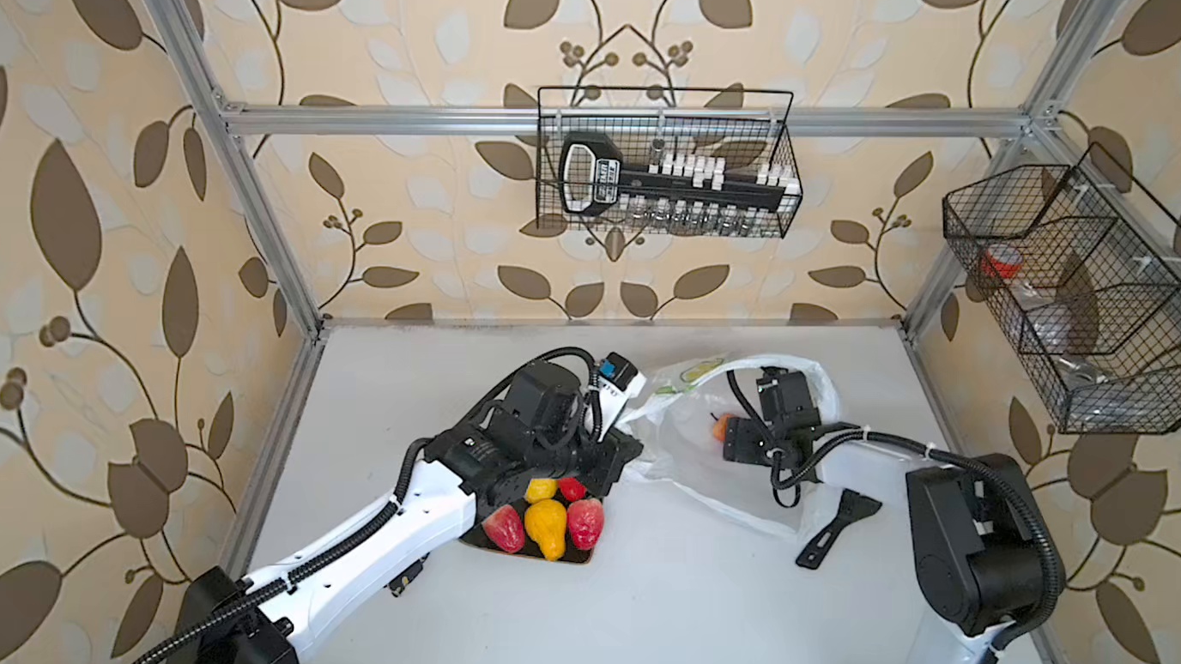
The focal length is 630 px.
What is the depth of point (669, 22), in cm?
84.9
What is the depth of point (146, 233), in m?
0.813
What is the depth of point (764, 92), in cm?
92.1
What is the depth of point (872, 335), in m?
1.218
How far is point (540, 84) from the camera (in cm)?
89.0
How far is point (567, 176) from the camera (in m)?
0.870
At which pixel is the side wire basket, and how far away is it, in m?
(1123, 324), 0.741 m
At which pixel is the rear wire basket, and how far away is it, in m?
(596, 172), 0.850 m
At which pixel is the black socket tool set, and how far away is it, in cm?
(698, 191), 83.8 cm
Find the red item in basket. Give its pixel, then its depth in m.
(1002, 261), 0.892 m
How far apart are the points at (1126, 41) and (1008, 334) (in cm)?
40.5
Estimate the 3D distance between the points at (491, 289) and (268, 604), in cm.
84.9
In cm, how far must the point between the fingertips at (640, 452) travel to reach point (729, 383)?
15.9
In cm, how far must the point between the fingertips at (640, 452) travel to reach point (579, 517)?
19.6
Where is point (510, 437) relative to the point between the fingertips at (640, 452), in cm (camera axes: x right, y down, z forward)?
-14.2, -3.1, -16.8
